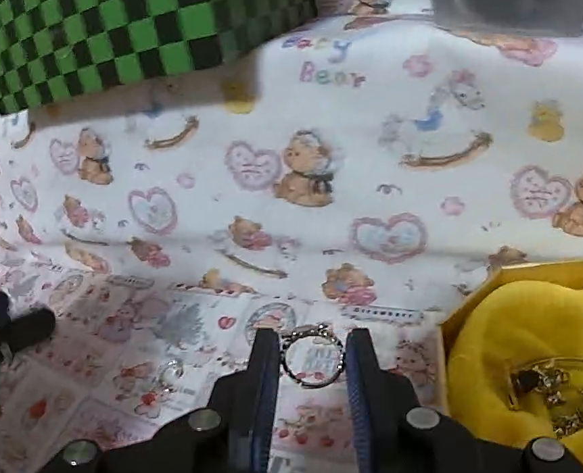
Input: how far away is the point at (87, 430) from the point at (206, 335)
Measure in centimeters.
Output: 8.6 centimetres
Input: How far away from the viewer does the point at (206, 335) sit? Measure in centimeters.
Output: 22.5 centimetres
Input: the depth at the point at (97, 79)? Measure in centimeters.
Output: 16.8 centimetres
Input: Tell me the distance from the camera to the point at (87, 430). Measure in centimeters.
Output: 17.5 centimetres
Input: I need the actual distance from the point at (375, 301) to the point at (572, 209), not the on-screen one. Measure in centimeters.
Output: 11.4 centimetres
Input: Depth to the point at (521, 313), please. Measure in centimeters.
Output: 16.1 centimetres
